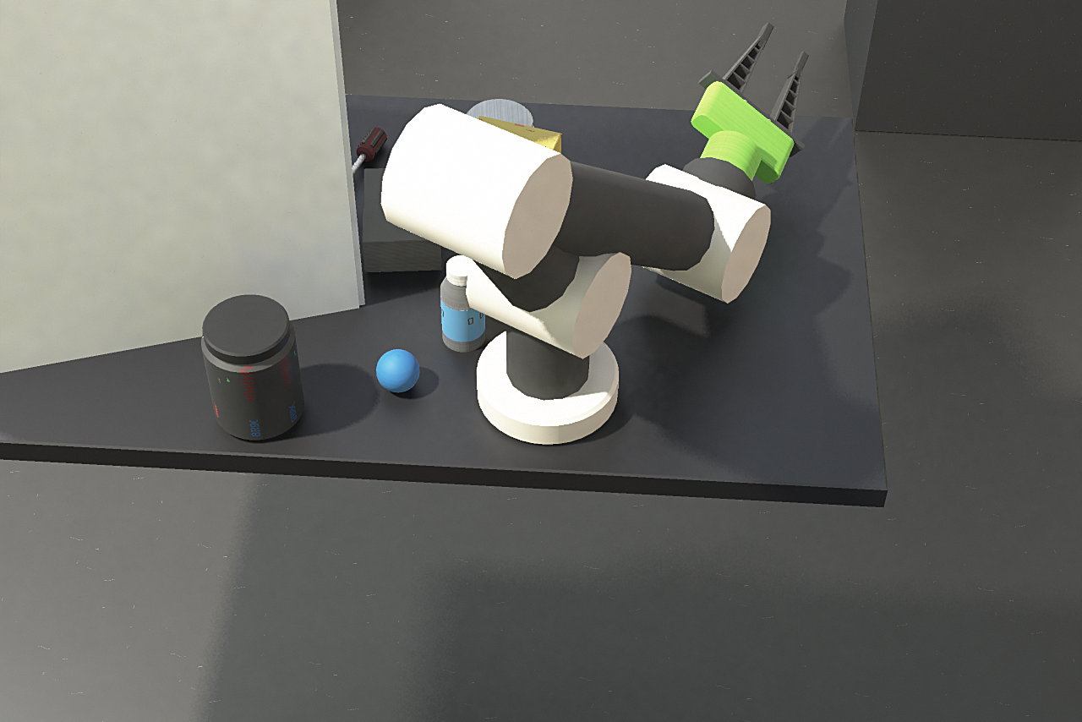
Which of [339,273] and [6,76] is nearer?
[6,76]

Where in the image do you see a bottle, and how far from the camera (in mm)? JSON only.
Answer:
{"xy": [456, 310], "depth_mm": 1706}

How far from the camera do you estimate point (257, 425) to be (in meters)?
1.644

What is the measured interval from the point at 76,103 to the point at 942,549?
1.616m

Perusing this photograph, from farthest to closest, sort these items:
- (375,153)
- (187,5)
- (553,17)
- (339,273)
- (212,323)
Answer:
(553,17) → (375,153) → (339,273) → (212,323) → (187,5)

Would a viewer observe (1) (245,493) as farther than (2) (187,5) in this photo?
Yes

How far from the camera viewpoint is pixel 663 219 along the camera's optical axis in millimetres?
1593

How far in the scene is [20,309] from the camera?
1.672m

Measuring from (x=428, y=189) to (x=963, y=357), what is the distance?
5.848 feet

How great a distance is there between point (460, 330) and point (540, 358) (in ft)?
0.454

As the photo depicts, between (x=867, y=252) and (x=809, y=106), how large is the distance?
0.420 m

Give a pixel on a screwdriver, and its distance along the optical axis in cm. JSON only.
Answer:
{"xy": [369, 146], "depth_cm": 193.7}

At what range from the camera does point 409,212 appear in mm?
1367

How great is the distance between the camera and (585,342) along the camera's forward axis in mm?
1578

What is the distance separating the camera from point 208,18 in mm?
1492

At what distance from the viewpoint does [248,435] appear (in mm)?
1655

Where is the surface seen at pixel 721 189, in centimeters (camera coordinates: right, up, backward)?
(18.1, 17.2, -173.1)

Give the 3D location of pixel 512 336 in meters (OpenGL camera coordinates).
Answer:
(-0.027, 0.023, -1.620)

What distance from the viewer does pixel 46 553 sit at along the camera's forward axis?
263.7 cm
